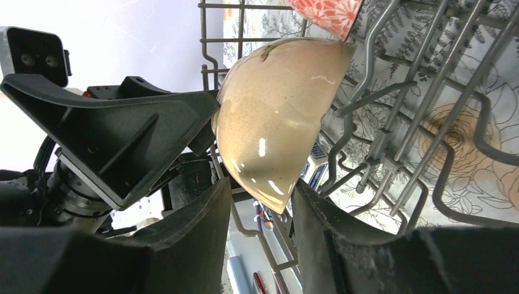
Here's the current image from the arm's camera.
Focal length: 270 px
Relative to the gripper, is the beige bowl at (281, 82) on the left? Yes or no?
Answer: no
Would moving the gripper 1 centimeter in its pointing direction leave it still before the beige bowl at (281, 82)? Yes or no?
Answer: yes
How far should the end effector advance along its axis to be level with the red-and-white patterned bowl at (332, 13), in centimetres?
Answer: 2.2 centimeters
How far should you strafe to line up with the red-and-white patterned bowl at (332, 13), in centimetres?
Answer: 2.8 centimeters to the right
